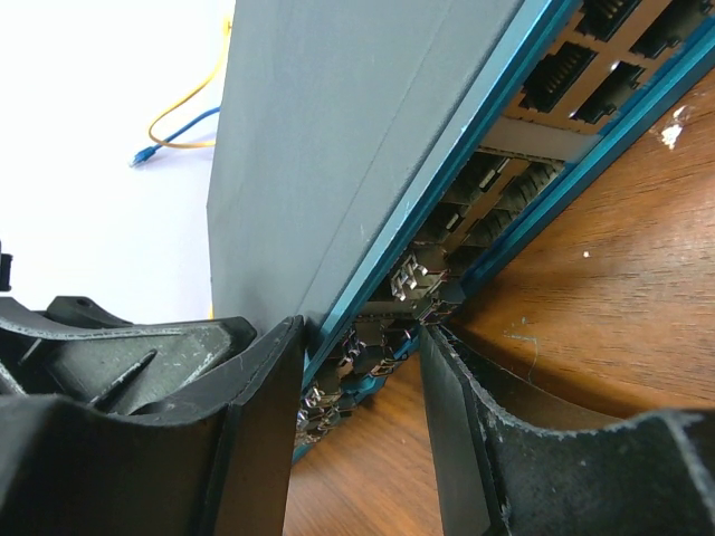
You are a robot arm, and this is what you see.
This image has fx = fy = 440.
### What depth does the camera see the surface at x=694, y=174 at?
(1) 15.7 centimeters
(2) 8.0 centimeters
(2) 8.0 centimeters

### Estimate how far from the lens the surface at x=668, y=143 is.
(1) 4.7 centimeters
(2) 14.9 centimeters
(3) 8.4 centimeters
(3) 8.4 centimeters

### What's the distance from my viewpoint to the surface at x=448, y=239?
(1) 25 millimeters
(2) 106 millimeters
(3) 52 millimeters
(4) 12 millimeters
(2) 106 millimeters

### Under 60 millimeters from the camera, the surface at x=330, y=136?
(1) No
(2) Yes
(1) No

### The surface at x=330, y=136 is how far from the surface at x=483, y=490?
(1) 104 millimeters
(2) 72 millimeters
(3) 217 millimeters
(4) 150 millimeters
(1) 104 millimeters

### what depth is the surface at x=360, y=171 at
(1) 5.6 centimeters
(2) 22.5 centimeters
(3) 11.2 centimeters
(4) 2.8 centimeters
(3) 11.2 centimeters

